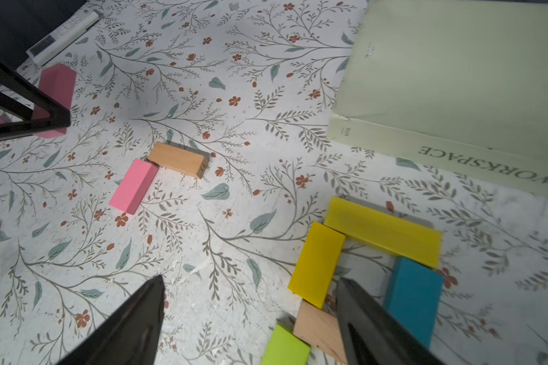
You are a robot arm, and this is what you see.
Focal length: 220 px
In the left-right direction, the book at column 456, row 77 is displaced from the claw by 0.192 metres to the right.
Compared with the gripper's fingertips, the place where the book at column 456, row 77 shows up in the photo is higher.
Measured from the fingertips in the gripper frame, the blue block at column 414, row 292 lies 0.124 metres to the right, 0.069 metres down and 0.049 metres forward.
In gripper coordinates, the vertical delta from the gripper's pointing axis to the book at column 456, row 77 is 0.067 metres up.
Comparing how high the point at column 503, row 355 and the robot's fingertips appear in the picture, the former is lower.
